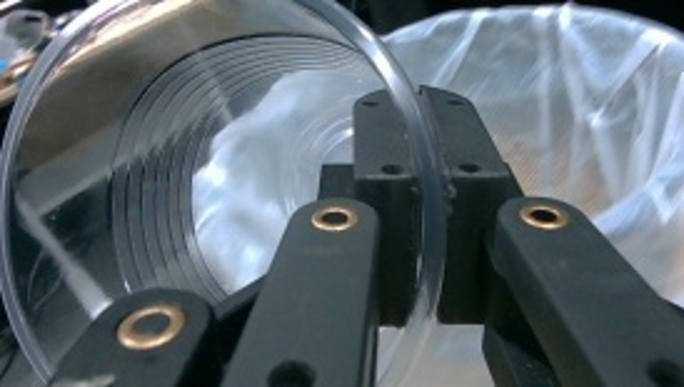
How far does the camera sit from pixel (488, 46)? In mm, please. 341
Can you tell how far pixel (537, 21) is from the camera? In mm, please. 316
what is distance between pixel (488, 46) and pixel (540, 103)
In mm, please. 51
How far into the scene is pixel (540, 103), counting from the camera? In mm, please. 345
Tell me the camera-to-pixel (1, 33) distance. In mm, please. 1396
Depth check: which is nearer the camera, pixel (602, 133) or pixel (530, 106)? pixel (602, 133)
